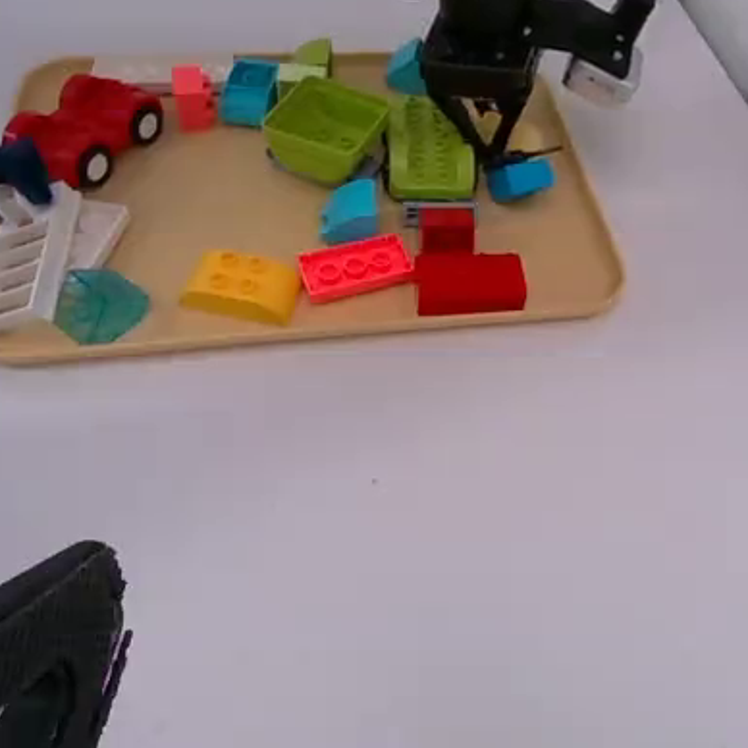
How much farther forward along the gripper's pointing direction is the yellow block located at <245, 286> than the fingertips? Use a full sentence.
The approach depth from the fingertips to the yellow block located at <245, 286> is about 310 millimeters.

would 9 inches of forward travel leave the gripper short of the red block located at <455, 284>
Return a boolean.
True

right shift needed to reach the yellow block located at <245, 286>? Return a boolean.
False

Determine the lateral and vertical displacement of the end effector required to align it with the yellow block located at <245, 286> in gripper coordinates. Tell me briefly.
You'd move 133 millimeters to the left and 101 millimeters down.

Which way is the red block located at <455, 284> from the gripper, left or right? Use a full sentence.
Aligning the TCP with the red block located at <455, 284> requires a shift to the left.

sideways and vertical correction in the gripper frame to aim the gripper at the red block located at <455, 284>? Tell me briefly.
Shift 18 millimeters to the left and 109 millimeters down.

